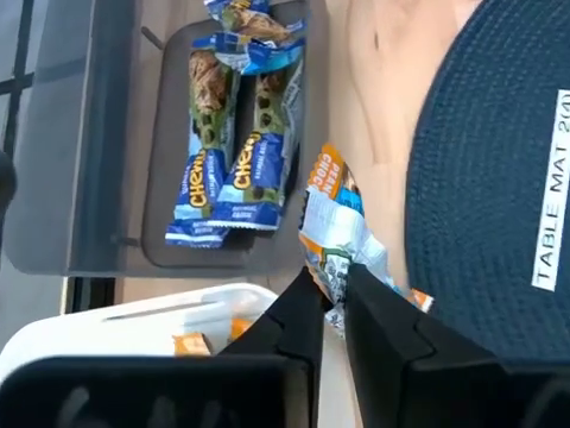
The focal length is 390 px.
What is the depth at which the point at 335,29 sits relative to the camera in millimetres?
239

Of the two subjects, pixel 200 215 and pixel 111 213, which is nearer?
pixel 200 215

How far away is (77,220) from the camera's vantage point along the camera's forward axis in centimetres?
23.1

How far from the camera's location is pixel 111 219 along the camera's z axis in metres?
0.25

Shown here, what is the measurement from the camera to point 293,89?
19.6cm

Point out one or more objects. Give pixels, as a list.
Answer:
- white bin (156, 339)

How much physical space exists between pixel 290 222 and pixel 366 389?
0.14m

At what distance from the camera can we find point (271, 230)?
0.22m

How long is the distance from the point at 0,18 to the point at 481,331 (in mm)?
2463

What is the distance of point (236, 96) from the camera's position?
0.23 m

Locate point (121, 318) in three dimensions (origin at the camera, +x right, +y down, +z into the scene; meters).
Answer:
(-0.063, 0.040, 0.150)

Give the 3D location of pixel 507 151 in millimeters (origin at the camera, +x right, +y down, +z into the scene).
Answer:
(111, -31, 187)

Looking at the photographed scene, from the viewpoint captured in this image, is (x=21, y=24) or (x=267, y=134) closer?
(x=267, y=134)

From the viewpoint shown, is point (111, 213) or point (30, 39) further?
point (30, 39)

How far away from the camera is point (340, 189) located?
0.11m

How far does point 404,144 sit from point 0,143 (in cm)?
197.5

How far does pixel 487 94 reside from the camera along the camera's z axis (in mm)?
197

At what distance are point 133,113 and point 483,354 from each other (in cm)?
27.2
